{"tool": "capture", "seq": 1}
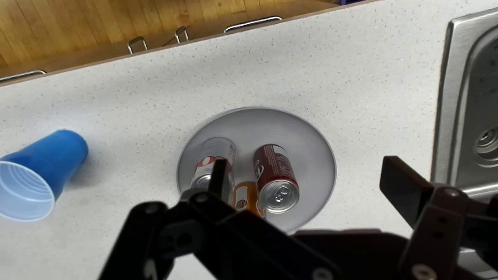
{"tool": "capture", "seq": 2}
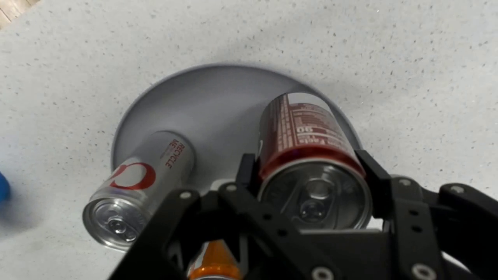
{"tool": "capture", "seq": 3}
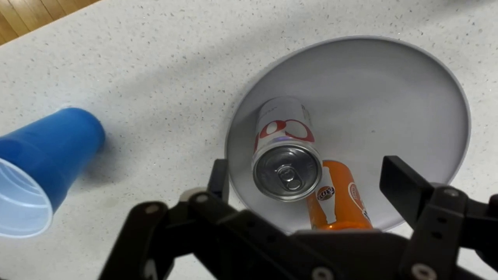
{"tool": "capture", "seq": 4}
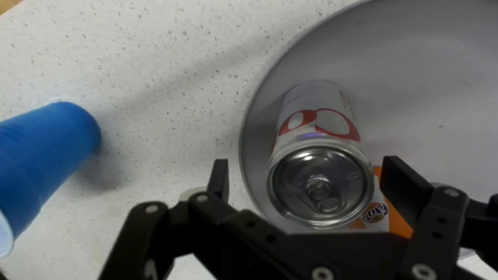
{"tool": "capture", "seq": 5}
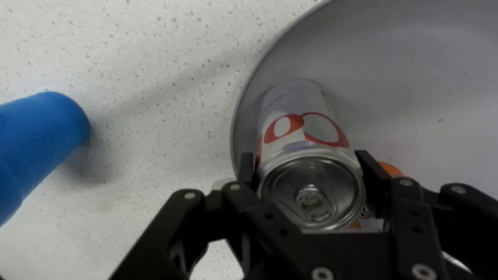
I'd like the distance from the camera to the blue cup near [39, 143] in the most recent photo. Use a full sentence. Relative to the camera, the blue cup near [39, 143] in the most recent photo sits at a depth of 8.6 in.
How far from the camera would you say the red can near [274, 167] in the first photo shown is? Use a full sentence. The range from the camera to the red can near [274, 167] in the first photo shown is 15.3 in.
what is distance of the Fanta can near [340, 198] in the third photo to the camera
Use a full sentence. The camera's distance to the Fanta can near [340, 198] in the third photo comes out to 10.9 in.
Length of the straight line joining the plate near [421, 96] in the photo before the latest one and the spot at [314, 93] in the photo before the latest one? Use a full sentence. Between the plate near [421, 96] in the photo before the latest one and the spot at [314, 93] in the photo before the latest one, the distance is 3.6 in.
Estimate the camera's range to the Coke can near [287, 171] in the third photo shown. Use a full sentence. From where the picture was taken, the Coke can near [287, 171] in the third photo shown is about 8.7 in away.
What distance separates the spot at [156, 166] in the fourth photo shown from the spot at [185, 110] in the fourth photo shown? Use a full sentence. The vector from the spot at [156, 166] in the fourth photo shown to the spot at [185, 110] in the fourth photo shown has a length of 3.0 in.
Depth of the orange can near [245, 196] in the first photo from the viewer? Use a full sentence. From the lens, the orange can near [245, 196] in the first photo is about 17.7 in away.
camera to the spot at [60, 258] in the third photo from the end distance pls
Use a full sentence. The distance between the lens and the spot at [60, 258] in the third photo from the end is 17.7 in.
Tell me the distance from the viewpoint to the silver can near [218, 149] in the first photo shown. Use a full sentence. The estimated depth of the silver can near [218, 149] in the first photo shown from the camera is 16.1 in.
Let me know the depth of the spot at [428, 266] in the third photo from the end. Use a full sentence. The camera is separated from the spot at [428, 266] in the third photo from the end by 2.7 in.
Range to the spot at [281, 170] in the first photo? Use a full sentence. From the lens, the spot at [281, 170] in the first photo is about 15.0 in away.
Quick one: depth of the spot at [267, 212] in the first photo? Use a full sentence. The spot at [267, 212] in the first photo lies at roughly 20.4 in from the camera.
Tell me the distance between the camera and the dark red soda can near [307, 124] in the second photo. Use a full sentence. From where the picture was taken, the dark red soda can near [307, 124] in the second photo is about 6.3 in away.
